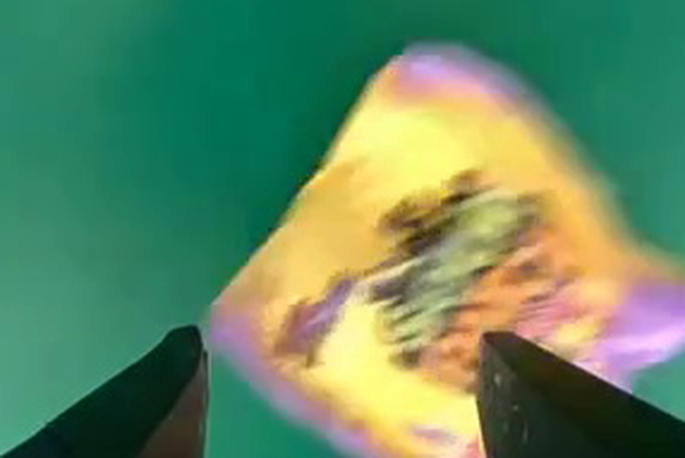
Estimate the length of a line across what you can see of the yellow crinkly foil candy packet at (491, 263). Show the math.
Real span ≈ 6.9 cm
Edge pixels: (324, 431), (585, 170)
Span in pixels = √((585 - 324)² + (431 - 170)²) = 369 px
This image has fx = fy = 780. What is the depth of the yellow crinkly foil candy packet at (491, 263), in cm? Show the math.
Distance = focal length × real span / span in pixels = 780 × 6.9 / 369 = 14.6 cm
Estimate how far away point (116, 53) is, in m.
0.140
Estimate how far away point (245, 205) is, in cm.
15.0
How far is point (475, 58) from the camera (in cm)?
14.1
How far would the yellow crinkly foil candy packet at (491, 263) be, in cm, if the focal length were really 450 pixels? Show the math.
Distance = focal length × real span / span in pixels = 450 × 6.9 / 369 = 8.4 cm
